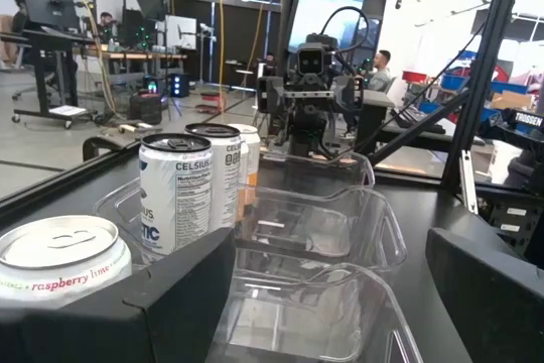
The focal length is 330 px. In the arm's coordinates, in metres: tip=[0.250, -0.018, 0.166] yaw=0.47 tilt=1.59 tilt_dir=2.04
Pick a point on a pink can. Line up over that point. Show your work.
Pink can: at (52, 267)
Spot straight below the gripper: below the image
Error right in the image ≈ -0.128 m
Error up in the image ≈ 0.036 m
Image right, in the arm's axes = (cos(yaw), sin(yaw)) = (cos(0.47), sin(0.47)) = (0.892, 0.453)
Image up, in the arm's axes = (-sin(yaw), cos(yaw)) = (-0.453, 0.892)
Move = error right × image right + error up × image up = -0.128 × (0.892, 0.453) + 0.036 × (-0.453, 0.892) = (-0.130, -0.026) m
New position = tip + move = (0.250, -0.018) + (-0.130, -0.026) = (0.120, -0.044) m
Distance to move = √((-0.130)² + (-0.026)²) = 0.133 m
Lined up before the move (within 0.02 m)? 0.133 ≥ 0.02, so no
